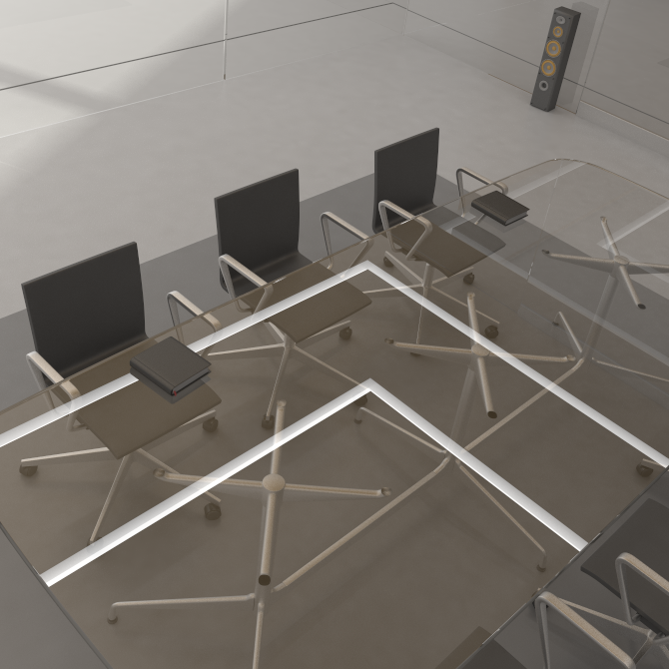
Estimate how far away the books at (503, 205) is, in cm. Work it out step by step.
Edges: (470, 202), (528, 209)
Physical span ≈ 24.0 cm
Span in the image = √((528 − 470)² + (209 − 202)²) = 58 px
Focal length ≈ 890 px
Distance from the camera = focal length × physical span / span in the image = 890 × 24.0 / 58 = 368.3 cm
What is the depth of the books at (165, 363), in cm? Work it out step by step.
Edges: (130, 361), (210, 366)
Physical span ≈ 24.0 cm
Span in the image = √((210 − 130)² + (366 − 361)²) = 80 px
Distance from the camera = focal length × physical span / span in the image = 890 × 24.0 / 80 = 267.0 cm
